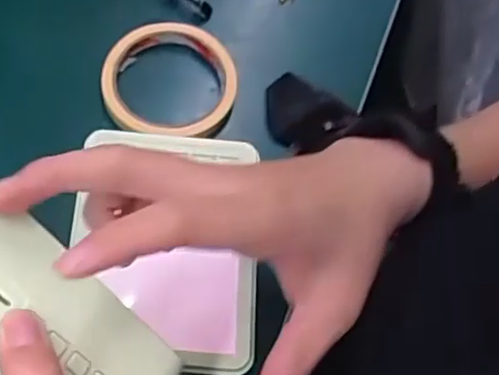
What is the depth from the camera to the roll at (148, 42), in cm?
43.0
